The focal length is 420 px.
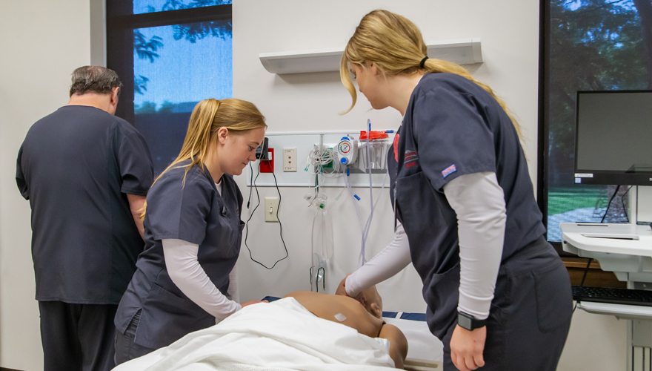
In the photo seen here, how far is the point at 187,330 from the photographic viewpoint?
1.30 meters

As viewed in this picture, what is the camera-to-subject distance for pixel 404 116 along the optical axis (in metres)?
0.93

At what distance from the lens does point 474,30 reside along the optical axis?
6.09ft

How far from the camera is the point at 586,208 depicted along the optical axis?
74.0 inches

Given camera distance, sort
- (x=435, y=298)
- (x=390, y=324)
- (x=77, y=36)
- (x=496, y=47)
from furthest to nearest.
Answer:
1. (x=77, y=36)
2. (x=496, y=47)
3. (x=390, y=324)
4. (x=435, y=298)

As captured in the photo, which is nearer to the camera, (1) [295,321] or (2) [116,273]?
(1) [295,321]

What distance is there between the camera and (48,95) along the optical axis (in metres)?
2.35

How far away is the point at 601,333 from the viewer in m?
1.80

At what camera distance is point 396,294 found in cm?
200

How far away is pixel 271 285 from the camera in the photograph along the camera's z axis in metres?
2.15

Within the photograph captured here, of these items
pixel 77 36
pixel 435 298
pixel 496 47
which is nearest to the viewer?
pixel 435 298

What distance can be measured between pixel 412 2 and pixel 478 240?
1500 millimetres

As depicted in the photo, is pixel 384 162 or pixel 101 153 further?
pixel 384 162

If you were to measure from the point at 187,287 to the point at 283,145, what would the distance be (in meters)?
1.06

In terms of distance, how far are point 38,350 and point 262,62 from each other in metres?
2.10

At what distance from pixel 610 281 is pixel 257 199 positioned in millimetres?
1660

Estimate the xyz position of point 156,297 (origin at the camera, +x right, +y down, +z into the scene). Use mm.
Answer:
(-506, 336, 1241)

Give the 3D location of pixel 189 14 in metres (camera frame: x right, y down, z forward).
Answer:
(-0.83, -1.04, 2.54)

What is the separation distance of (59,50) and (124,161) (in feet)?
3.93

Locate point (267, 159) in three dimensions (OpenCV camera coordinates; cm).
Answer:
(-30, -13, 210)

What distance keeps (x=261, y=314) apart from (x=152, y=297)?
1.40 ft

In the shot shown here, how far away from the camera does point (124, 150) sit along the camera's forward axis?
164cm
